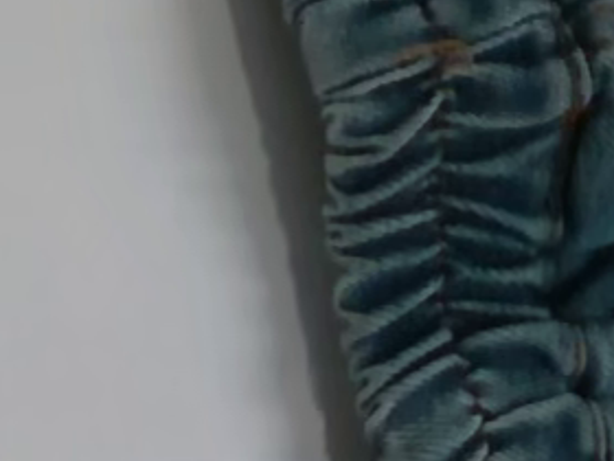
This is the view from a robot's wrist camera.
(1) Depth of the waist @ (446, 262) from the viewer?
Solution: 214 millimeters
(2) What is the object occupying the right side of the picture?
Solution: It is a denim garment with a gathered, elasticated section.
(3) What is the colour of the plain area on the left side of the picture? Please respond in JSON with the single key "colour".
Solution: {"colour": "light grey"}
(4) What's the distance from my viewpoint to the surface at (148, 126)?
Solution: 197 millimeters
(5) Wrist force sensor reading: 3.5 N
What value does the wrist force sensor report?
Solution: The wrist force sensor reports a value of 3.5 N.
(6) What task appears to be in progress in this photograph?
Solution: The task appears to involve handling a garment, although the specific action cannot be determined from this view.
